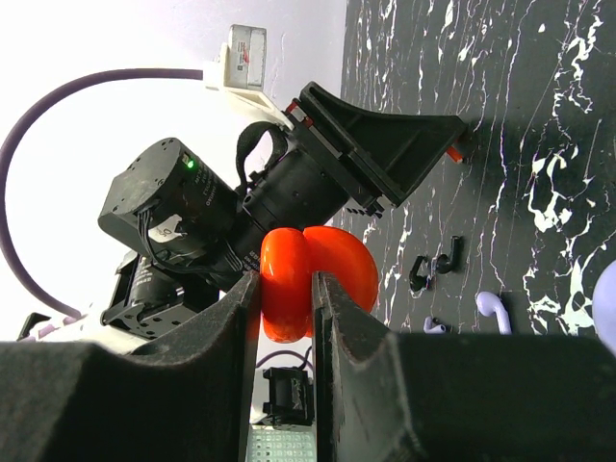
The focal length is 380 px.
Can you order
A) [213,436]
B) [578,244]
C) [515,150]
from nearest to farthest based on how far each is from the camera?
[213,436] < [578,244] < [515,150]

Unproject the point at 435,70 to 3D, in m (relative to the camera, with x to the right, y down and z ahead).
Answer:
(0.110, -0.142, 0.326)

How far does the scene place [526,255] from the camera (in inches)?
8.29

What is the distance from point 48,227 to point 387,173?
751 millimetres

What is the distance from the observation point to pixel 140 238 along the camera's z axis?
0.767 feet

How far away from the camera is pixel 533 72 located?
207 mm

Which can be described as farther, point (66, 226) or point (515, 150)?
point (66, 226)

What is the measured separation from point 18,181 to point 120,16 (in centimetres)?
36.4

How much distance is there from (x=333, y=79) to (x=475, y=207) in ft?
1.781

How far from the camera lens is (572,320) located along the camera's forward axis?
7.04 inches

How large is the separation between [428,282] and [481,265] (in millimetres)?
83

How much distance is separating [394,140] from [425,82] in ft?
0.395

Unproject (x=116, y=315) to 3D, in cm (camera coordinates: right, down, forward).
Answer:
(-14.2, 6.0, 27.9)

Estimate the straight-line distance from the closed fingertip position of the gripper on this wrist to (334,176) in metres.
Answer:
0.116

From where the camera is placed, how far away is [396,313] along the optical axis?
1.341 ft

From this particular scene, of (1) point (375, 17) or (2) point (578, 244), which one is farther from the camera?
(1) point (375, 17)

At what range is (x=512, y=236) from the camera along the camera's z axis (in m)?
0.223

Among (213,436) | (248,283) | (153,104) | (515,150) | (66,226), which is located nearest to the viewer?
(213,436)

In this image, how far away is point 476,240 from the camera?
26.0 cm

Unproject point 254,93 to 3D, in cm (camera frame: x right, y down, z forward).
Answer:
(-3.5, -9.1, 24.4)

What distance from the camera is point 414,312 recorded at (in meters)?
0.360

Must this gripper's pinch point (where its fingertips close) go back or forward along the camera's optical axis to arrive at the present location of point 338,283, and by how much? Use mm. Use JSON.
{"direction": "back", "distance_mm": 21}

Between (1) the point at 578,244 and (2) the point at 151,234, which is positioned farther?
(2) the point at 151,234

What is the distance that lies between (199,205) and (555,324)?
203 mm

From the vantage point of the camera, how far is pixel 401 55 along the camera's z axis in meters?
0.404

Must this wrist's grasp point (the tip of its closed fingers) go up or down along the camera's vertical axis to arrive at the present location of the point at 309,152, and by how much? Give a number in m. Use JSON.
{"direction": "up", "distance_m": 0.070}

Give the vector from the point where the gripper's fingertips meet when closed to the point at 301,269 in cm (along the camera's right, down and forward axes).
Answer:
(0.5, -0.4, -0.6)
